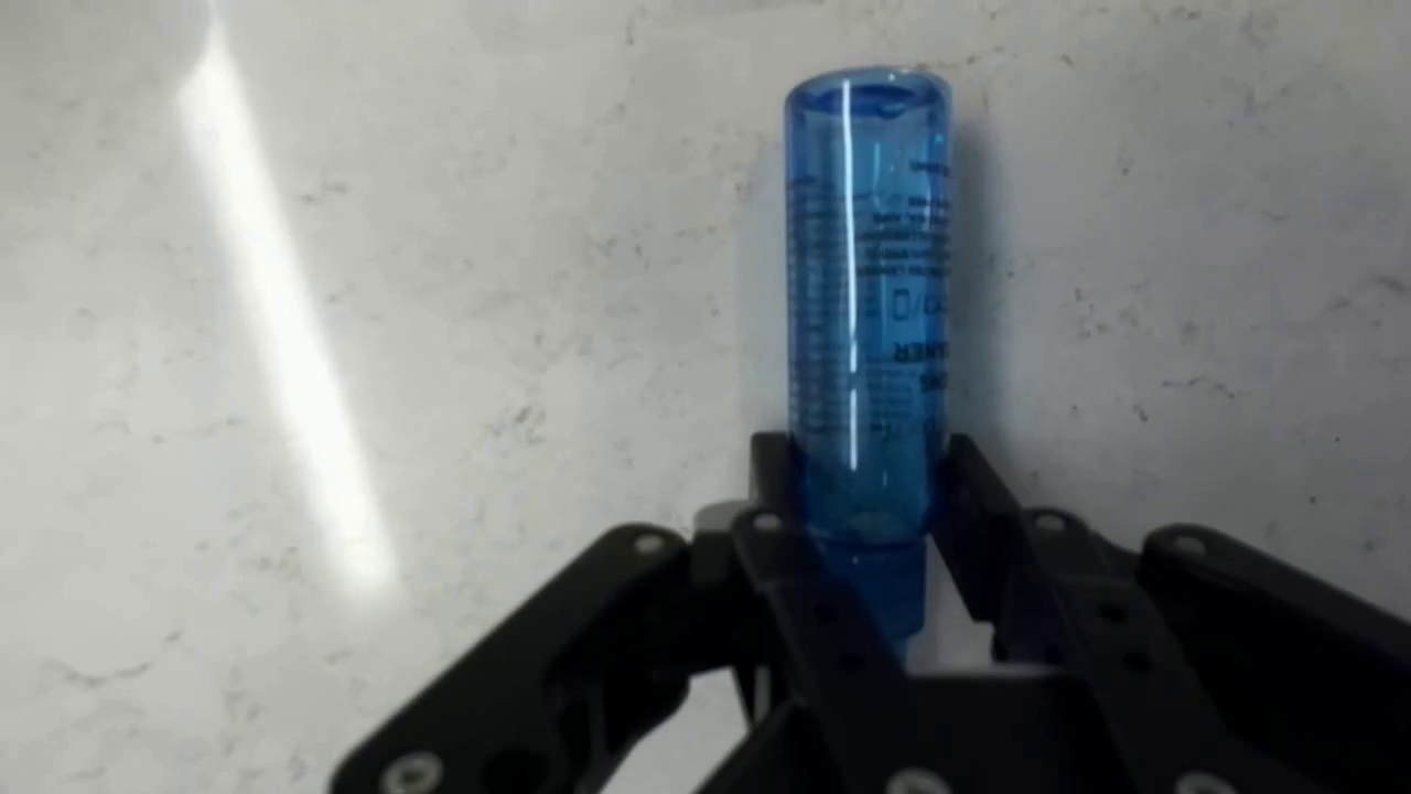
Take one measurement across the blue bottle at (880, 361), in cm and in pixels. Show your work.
True size ~ 2.9 cm
Edges: (787, 361), (945, 361)
Size in pixels = 945 - 787 = 158 px
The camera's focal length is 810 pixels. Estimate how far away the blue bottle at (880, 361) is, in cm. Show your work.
Depth = focal length * true size / size in pixels = 810 * 2.9 / 158 = 14.9 cm
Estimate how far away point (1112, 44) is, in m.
0.174
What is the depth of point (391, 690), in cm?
17.7
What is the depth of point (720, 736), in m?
0.183
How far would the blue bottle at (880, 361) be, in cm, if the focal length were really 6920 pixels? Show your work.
Depth = focal length * true size / size in pixels = 6920 * 2.9 / 158 = 127.0 cm
